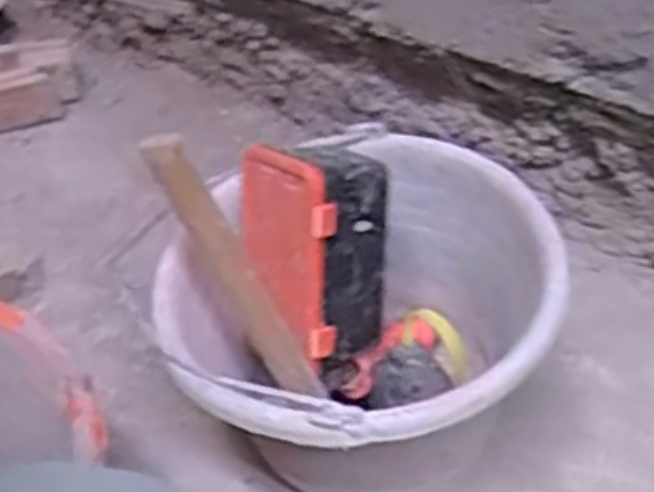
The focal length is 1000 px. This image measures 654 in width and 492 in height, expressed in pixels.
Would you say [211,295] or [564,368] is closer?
[211,295]

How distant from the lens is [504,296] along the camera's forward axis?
26.19 inches

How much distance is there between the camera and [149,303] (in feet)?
1.930

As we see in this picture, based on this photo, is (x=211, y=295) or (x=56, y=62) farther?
(x=56, y=62)

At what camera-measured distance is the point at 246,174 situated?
636 millimetres

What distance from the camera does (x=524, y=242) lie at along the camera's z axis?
627 mm

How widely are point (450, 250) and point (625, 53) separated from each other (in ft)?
0.585

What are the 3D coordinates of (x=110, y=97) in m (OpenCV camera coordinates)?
(-0.213, -0.146, 0.984)

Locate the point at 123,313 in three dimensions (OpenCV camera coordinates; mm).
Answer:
(-158, 52, 778)

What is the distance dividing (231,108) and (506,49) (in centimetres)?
32.1

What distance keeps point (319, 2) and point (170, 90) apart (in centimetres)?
25.4

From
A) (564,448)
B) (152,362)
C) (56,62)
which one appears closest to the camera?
(564,448)

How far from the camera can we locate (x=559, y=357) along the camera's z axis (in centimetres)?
73.2

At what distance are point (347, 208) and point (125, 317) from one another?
0.793 ft

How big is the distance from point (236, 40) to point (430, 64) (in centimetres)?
20.9

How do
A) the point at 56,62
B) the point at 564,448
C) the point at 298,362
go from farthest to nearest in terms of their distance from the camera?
the point at 56,62 > the point at 564,448 > the point at 298,362

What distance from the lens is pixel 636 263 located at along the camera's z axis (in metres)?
0.791

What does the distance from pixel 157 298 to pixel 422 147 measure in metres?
0.208

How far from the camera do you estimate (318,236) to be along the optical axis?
609 mm

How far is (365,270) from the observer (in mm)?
640

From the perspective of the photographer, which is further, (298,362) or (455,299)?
(455,299)

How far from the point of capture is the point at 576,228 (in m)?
0.806

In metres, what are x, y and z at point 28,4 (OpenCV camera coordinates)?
(-0.313, -0.254, 1.053)
